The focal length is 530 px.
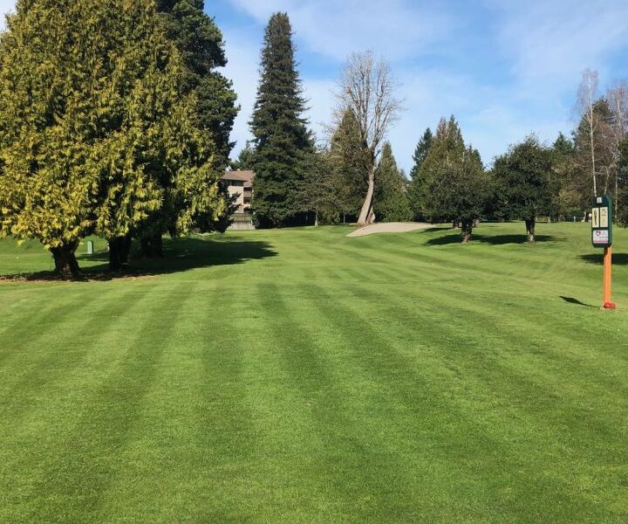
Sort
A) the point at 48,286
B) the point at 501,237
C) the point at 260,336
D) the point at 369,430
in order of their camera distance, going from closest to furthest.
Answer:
the point at 369,430 → the point at 260,336 → the point at 48,286 → the point at 501,237

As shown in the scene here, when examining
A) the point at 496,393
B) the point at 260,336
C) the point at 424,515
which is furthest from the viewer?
the point at 260,336

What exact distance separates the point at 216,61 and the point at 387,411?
33719 mm

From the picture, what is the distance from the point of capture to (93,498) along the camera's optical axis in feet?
14.2

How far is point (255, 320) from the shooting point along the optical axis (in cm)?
1036

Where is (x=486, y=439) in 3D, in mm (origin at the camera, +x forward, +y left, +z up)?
(5355, -1738, -1791)

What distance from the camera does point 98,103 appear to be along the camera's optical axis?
19.1 meters

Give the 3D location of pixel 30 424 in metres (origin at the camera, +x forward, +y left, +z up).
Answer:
(5.77, 3.08, -1.76)

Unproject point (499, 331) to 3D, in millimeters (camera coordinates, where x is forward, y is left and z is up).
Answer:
(9477, -3309, -1238)

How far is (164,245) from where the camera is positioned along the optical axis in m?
39.1

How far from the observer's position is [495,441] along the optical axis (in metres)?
5.32

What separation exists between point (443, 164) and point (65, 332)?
36.5 meters

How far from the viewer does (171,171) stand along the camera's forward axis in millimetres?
22172

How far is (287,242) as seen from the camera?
4428 cm

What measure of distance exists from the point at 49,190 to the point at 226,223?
59.3ft

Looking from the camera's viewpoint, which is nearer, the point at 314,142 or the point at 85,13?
the point at 85,13

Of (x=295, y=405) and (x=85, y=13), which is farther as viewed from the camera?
(x=85, y=13)

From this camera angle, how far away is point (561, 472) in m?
4.73

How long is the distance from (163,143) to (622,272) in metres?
19.5

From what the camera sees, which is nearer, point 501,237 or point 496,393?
point 496,393

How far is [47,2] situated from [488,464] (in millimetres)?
22461

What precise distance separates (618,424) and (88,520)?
5.20m

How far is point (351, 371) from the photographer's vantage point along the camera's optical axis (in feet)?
24.0
